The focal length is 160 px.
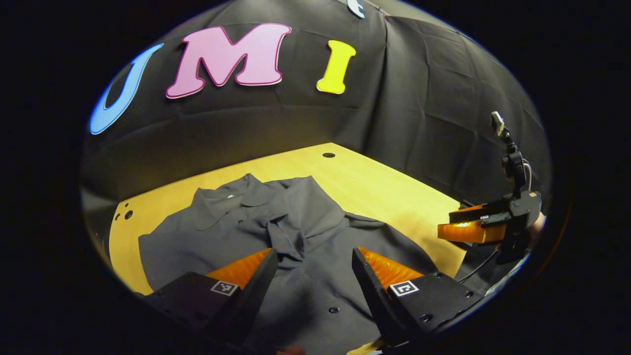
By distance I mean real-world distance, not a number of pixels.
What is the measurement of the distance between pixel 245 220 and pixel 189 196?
0.25 metres

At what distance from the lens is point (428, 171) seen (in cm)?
63.7

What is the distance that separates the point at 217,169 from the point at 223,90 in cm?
31.2

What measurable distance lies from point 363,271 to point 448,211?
416 mm

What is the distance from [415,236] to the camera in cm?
24.7

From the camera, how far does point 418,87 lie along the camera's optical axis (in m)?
0.50

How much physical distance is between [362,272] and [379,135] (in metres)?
0.72

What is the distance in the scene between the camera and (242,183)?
369 mm

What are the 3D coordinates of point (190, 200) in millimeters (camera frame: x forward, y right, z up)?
(328, -341, -61)

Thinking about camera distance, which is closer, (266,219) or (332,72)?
(266,219)

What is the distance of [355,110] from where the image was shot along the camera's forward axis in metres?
0.68

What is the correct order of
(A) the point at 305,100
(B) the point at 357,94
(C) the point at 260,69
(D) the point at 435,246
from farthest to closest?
(B) the point at 357,94
(A) the point at 305,100
(C) the point at 260,69
(D) the point at 435,246

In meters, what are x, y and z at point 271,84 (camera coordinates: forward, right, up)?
(0.400, -0.139, 0.349)

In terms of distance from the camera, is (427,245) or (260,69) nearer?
(427,245)

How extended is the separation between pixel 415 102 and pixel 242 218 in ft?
2.79

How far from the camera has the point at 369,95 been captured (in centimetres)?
62.5

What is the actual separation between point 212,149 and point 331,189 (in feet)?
1.34

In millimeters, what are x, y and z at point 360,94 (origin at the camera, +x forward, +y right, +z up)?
(616, 214, 459)

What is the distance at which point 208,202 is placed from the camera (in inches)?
11.79

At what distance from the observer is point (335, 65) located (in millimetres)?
450

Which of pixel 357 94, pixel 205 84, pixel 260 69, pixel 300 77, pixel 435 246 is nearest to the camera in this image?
pixel 435 246

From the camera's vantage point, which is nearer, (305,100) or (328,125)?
(305,100)

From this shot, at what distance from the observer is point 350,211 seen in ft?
1.04
